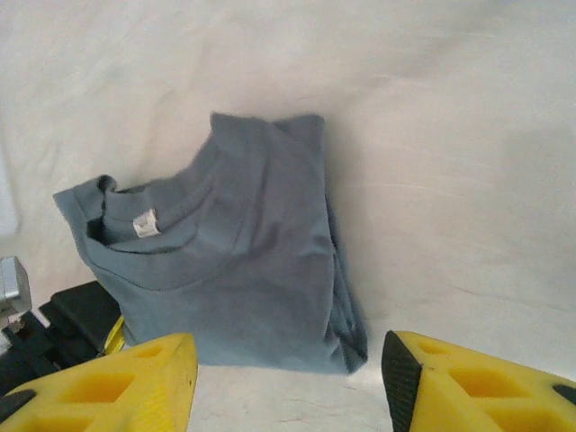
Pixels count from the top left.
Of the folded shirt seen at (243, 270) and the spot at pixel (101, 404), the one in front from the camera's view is the spot at pixel (101, 404).
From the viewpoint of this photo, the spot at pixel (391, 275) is 20.6 centimetres away.
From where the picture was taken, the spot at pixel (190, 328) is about 23.9 centimetres away.
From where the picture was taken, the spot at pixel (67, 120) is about 38.7 centimetres away.
